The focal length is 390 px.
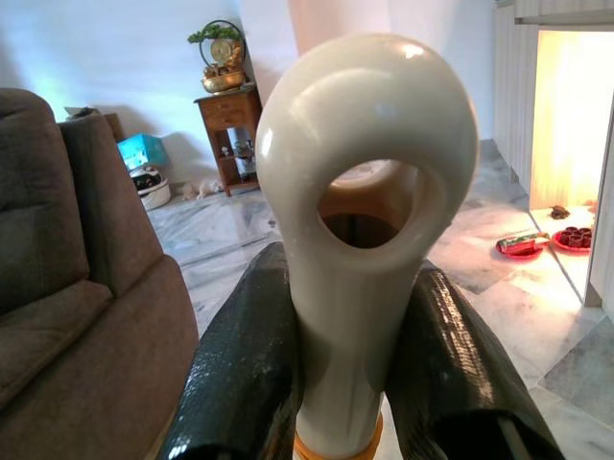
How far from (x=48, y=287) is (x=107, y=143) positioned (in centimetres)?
32.3

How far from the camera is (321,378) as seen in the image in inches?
2.90

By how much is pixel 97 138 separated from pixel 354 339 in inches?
36.49

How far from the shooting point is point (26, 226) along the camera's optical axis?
75.5 cm

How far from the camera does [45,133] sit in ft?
2.522

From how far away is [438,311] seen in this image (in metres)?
0.071

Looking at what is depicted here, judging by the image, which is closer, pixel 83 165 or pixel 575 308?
pixel 83 165

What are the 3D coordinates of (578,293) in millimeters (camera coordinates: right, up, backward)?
(818, -200, -1204)

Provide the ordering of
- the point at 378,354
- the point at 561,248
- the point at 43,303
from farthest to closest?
the point at 561,248, the point at 43,303, the point at 378,354

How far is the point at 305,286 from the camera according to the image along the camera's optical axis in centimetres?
6.2

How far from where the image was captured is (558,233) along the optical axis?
145.4cm

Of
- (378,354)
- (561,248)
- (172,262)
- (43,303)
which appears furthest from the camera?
(561,248)

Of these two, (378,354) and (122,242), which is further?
(122,242)

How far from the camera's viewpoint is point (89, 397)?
760 millimetres

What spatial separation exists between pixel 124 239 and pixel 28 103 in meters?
0.320

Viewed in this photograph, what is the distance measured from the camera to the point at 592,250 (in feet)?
3.640

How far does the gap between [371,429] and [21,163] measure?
2.897 ft

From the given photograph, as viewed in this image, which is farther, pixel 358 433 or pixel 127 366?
pixel 127 366

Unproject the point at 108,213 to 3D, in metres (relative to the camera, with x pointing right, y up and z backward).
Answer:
(-0.434, 0.034, -0.838)

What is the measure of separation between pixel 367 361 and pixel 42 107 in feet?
3.070

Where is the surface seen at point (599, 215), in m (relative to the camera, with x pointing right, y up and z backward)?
(0.776, 0.037, -1.059)

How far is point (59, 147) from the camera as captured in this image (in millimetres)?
785

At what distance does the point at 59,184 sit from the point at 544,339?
1.247m
